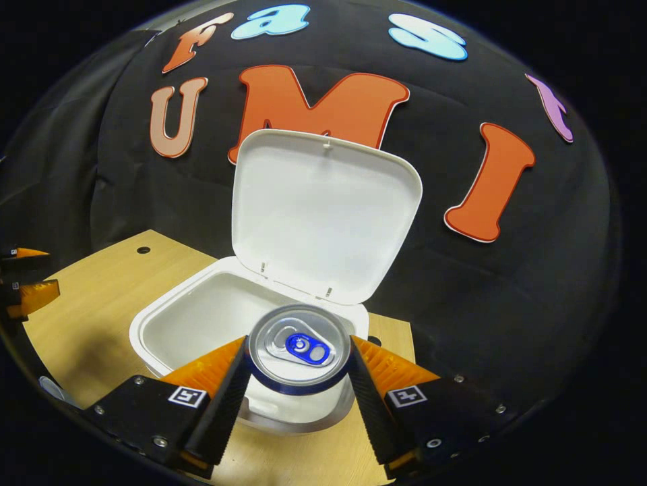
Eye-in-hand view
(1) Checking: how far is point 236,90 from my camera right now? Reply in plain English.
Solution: Point 236,90 is at a depth of 31 cm.
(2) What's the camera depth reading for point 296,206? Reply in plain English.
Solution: The z-distance from the camera to point 296,206 is 21 cm.
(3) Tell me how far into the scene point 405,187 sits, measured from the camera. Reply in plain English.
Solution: From the viewpoint of this photo, point 405,187 is 17 cm away.
